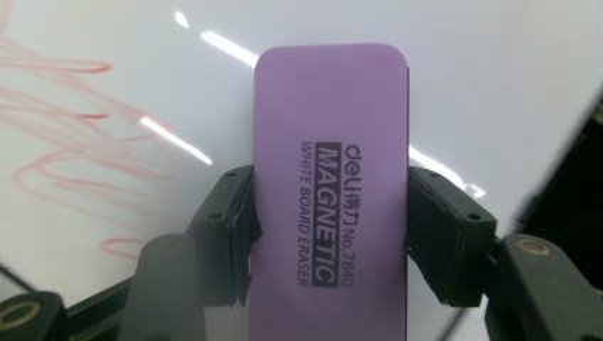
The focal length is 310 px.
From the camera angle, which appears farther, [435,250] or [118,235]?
[118,235]

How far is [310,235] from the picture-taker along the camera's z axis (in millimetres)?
84

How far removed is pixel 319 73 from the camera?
87 millimetres

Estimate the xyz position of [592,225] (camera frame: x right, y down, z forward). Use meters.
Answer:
(0.116, 0.022, 0.122)

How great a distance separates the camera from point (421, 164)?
125mm

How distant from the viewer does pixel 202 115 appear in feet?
0.421

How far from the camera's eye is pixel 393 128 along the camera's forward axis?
83 millimetres

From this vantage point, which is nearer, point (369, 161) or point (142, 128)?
point (369, 161)

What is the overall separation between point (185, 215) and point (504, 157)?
0.431 feet

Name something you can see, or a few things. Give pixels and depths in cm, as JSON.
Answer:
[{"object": "purple eraser", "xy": [330, 164], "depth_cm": 8.5}]

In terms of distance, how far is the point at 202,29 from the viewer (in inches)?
5.10

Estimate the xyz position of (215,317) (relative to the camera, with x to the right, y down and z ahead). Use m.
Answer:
(-0.034, 0.058, 0.121)

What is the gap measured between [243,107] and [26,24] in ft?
0.333

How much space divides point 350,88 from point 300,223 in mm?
40

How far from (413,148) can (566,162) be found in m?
0.062

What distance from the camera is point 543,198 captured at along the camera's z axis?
123 mm

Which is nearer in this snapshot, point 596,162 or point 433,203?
point 433,203

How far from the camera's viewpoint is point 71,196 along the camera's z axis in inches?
5.09
